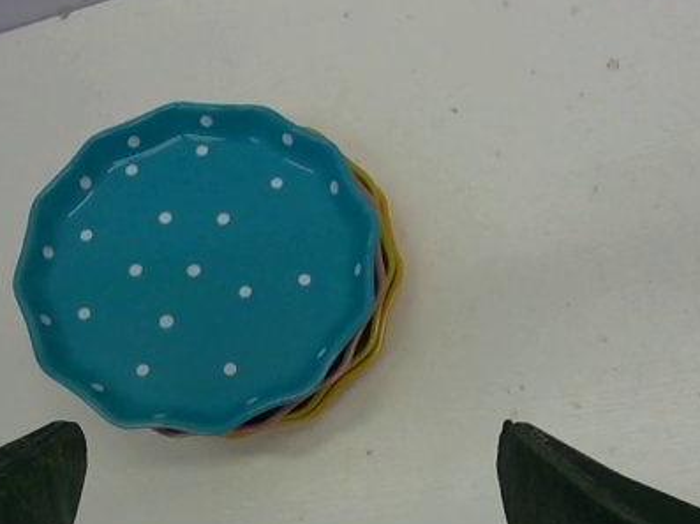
Looking down from my wrist, is the blue plate at pixel <196, 267> off to my left?
yep
What's the range from the camera to the blue plate at pixel <196, 267>? In mm, please. Just the number.
379
